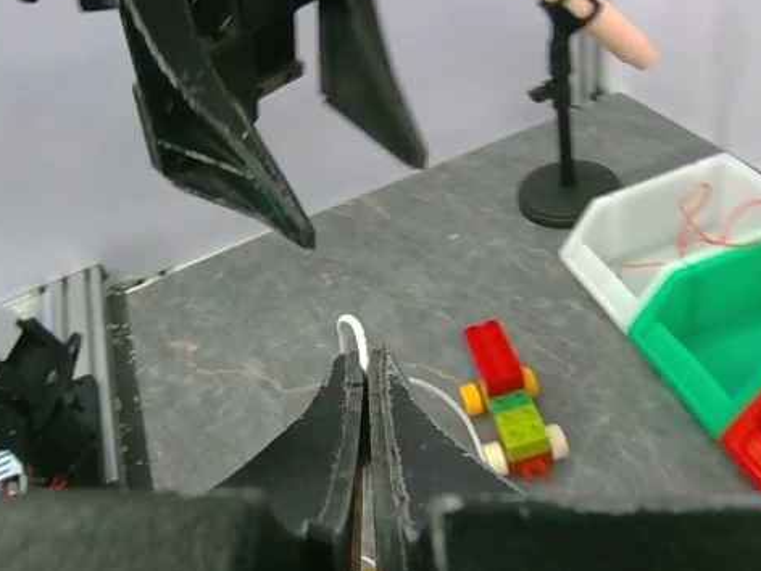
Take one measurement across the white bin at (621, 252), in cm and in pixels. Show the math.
True span ≈ 18.9 cm
Edge pixels: (581, 283), (760, 174)
Span in pixels = √((760 − 581)² + (283 − 174)²) = 210 px
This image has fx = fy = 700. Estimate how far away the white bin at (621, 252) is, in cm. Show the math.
Depth = focal length × true span ÷ span in pixels = 700 × 18.9 ÷ 210 = 63.0 cm
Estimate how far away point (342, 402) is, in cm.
11.1
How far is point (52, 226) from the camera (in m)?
0.85
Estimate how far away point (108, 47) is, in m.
0.76
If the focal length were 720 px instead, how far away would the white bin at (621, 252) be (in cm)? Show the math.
Depth = focal length × true span ÷ span in pixels = 720 × 18.9 ÷ 210 = 64.8 cm
